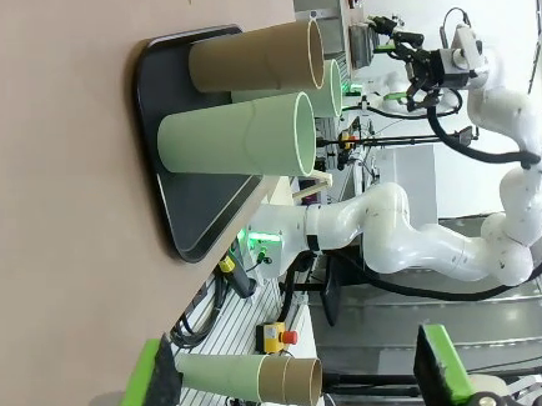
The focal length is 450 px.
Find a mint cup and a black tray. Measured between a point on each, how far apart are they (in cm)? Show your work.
Mint cup: at (265, 135), depth ≈ 41.6 cm
Black tray: at (199, 204), depth ≈ 59.5 cm
Gap in the image plane ≈ 12.4 cm
Depth gap = 59.5 − 41.6 = 17.9 cm
Total distance = √(gap in the image plane² + depth gap²) = √(12.4² + 17.9²) = 21.8 cm
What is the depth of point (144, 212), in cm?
44.8
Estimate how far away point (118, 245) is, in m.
0.401
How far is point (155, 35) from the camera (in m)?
0.477
